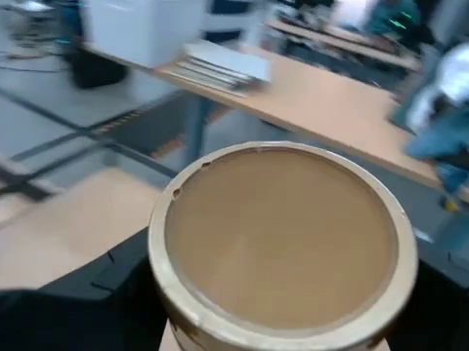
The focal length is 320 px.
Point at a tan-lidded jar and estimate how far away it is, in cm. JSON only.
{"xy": [281, 243], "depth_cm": 8.2}
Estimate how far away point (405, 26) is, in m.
2.676
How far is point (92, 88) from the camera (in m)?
2.647
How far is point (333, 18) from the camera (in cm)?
287.8
